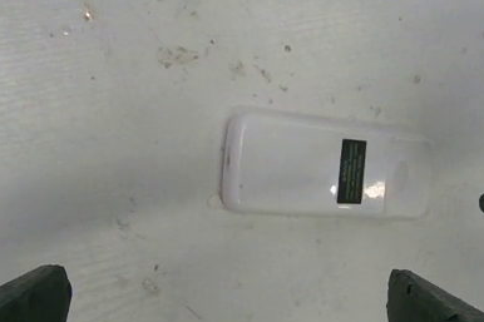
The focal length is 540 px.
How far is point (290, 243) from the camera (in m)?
0.325
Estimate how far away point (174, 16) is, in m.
0.280
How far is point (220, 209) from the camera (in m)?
0.304
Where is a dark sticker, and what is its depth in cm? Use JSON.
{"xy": [352, 147], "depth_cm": 31.2}
